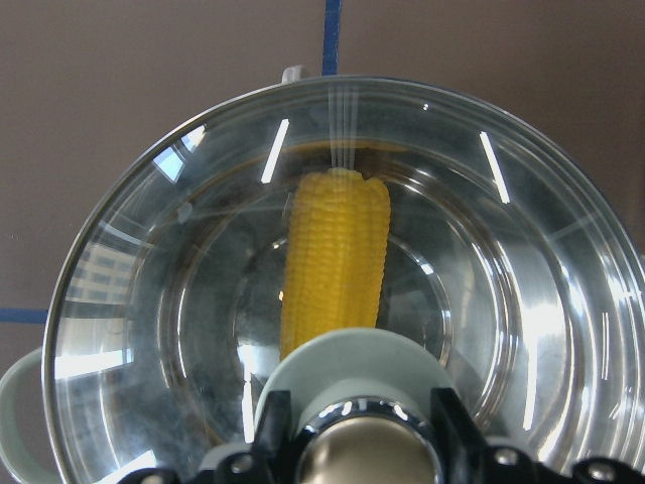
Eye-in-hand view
> The corn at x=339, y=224: still ahead of the fingertips after they advance 3 centimetres in the direction they face? Return a boolean.
True
> The lid: still ahead of the fingertips after they advance 20 centimetres in the direction they face? Return a boolean.
False
> Which direction, left or right, aligns the end effector with the lid?
Right.
> The corn - up or down from the gripper axis in the wrist image?
Up.
> The lid - up or down from the gripper axis in the wrist image?
Up.
